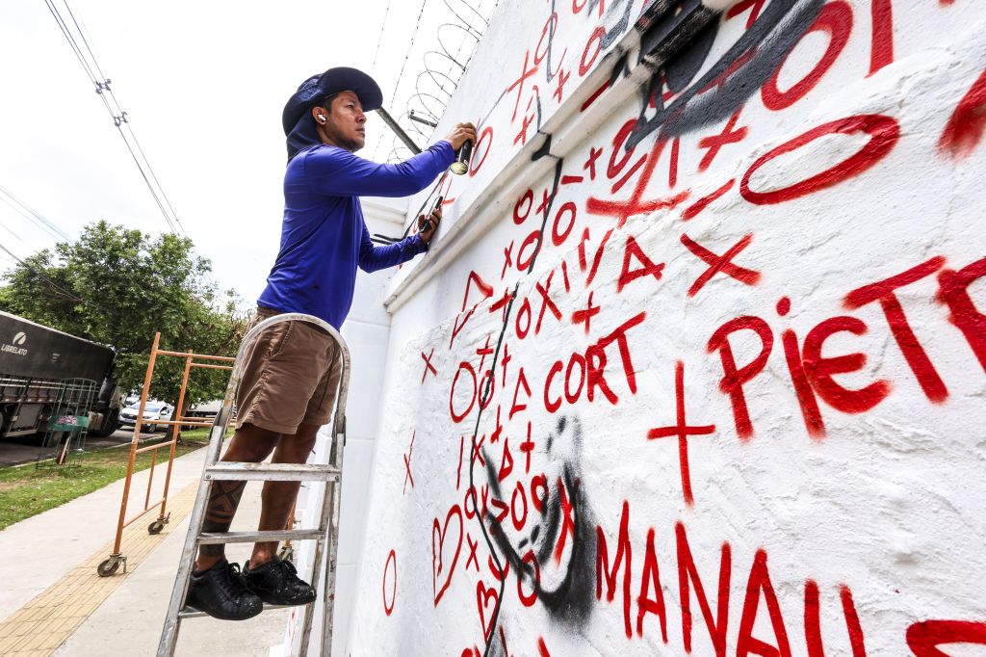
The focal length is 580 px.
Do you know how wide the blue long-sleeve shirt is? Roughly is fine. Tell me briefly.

Somewhere near 0.5 m.

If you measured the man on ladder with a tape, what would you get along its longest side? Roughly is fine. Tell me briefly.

Estimated 1.8 m.

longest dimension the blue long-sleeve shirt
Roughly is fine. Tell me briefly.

It's about 0.8 m long.

